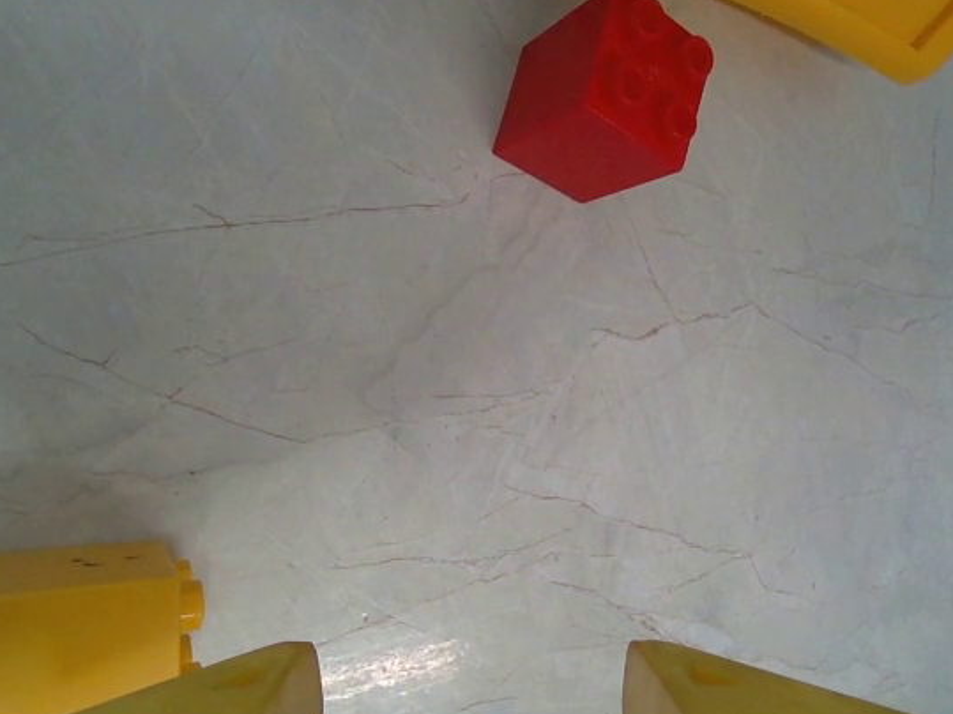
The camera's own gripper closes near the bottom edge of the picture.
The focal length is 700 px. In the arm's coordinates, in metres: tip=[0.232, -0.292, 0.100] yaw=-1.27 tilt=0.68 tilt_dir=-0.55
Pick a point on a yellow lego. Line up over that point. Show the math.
Yellow lego: at (43, 637)
Spot straight below the gripper: (287, 561)
Offset right in the picture ≈ -0.049 m
Offset up in the picture ≈ 0.000 m
Picture right, in the arm's axes = (cos(yaw), sin(yaw)) = (cos(-1.27), sin(-1.27)) = (0.296, -0.955)
Picture up, in the arm's axes = (-sin(yaw), cos(yaw)) = (0.955, 0.296)
Move = offset right × picture right + offset up × picture up = -0.049 × (0.296, -0.955) + 0.000 × (0.955, 0.296) = (-0.015, 0.047) m
Target = tip + move = (0.232, -0.292) + (-0.015, 0.047) = (0.217, -0.245) m
Distance to move = √((-0.015)² + 0.047²) = 0.049 m
Already lined up (within 0.02 m)? 0.049 ≥ 0.02, so no
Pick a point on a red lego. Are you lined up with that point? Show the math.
Red lego: at (603, 98)
Spot straight below the gripper: (287, 561)
Offset right in the picture ≈ 0.058 m
Offset up in the picture ≈ 0.102 m
Picture right, in the arm's axes = (cos(yaw), sin(yaw)) = (cos(-1.27), sin(-1.27)) = (0.296, -0.955)
Picture up, in the arm's axes = (-sin(yaw), cos(yaw)) = (0.955, 0.296)
Move = offset right × picture right + offset up × picture up = 0.058 × (0.296, -0.955) + 0.102 × (0.955, 0.296) = (0.115, -0.025) m
Target = tip + move = (0.232, -0.292) + (0.115, -0.025) = (0.347, -0.317) m
Distance to move = √(0.115² + (-0.025)²) = 0.118 m
Lined up (within 0.02 m)? 0.118 ≥ 0.02, so no
